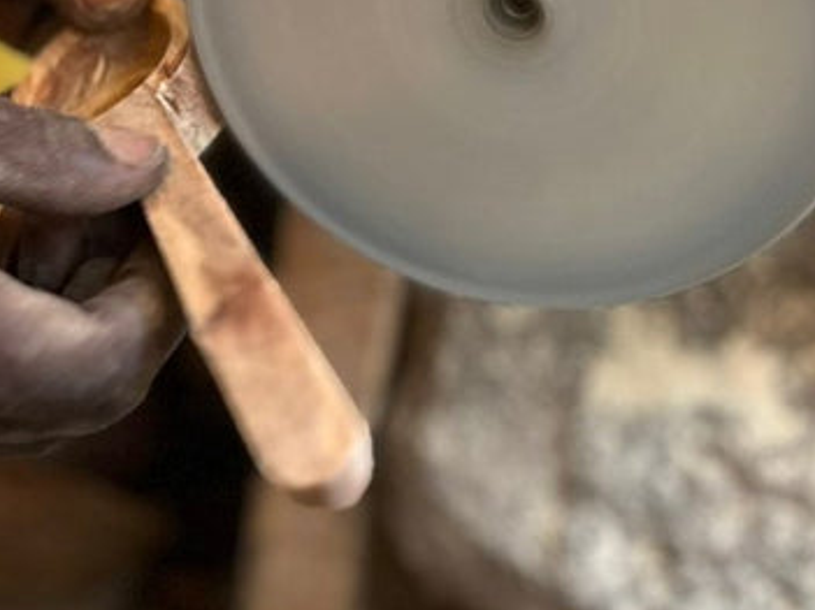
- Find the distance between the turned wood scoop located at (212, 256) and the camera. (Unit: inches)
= 33.3
